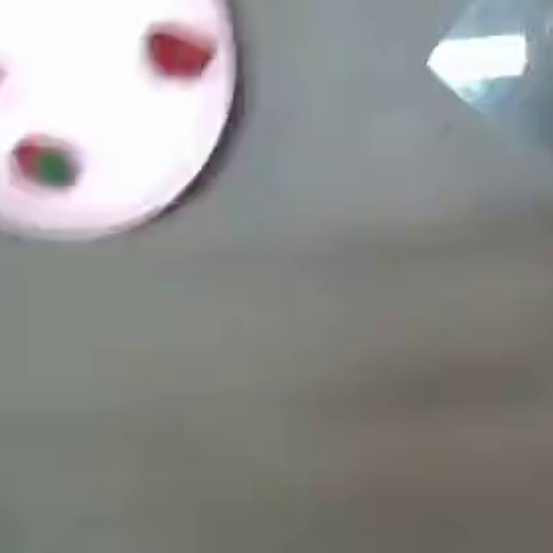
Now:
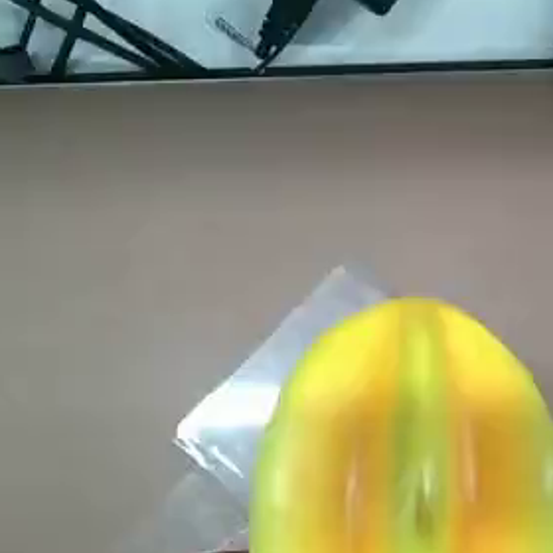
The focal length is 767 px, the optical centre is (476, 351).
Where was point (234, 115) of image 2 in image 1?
out of view
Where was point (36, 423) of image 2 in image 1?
out of view
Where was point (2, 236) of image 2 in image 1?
out of view
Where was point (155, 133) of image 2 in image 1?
out of view
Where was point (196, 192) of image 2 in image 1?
out of view
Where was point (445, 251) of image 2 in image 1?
out of view
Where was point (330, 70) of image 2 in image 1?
out of view
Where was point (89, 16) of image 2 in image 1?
out of view
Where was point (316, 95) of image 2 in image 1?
out of view
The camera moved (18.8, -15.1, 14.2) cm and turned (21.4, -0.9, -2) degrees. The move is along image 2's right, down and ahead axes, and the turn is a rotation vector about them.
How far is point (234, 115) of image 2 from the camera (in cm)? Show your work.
Match in image 1: out of view, so can't triangulate
Estimated depth ≈ 37.5 cm
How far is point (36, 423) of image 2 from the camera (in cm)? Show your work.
Match in image 1: out of view, so can't triangulate
Estimated depth ≈ 36.0 cm
